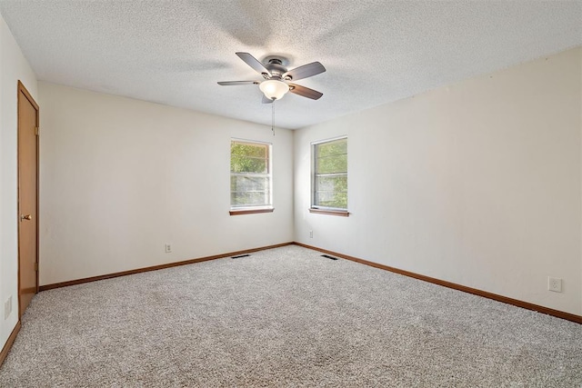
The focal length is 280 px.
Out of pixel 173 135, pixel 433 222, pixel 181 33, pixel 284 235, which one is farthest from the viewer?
pixel 284 235

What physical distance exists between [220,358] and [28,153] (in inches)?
107

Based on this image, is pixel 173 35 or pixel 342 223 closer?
pixel 173 35

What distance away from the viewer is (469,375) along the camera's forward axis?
1703 millimetres

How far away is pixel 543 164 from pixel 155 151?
449 cm

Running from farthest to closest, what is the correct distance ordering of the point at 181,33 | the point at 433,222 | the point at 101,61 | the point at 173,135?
the point at 173,135 → the point at 433,222 → the point at 101,61 → the point at 181,33

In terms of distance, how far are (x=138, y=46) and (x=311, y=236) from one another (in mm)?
3898

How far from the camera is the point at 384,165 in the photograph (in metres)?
3.98

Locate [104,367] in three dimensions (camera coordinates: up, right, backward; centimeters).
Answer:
(-111, -120, -178)

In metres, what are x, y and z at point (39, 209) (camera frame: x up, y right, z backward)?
(-0.17, -2.85, -3.15)

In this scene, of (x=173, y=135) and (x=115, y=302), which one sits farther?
(x=173, y=135)

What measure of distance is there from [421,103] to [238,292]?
10.5 feet

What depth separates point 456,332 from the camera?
222 cm

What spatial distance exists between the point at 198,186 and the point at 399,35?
11.1ft

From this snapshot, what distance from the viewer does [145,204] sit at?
152 inches

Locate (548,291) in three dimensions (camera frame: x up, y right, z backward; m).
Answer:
(-0.89, 2.36, -2.55)

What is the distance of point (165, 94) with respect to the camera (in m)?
3.58

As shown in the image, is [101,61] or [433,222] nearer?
[101,61]

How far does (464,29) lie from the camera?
2.11 meters

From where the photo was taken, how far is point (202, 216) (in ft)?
14.5

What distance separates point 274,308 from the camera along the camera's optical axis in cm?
267

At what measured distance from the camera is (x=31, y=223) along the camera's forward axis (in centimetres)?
285

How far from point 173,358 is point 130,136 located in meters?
2.98
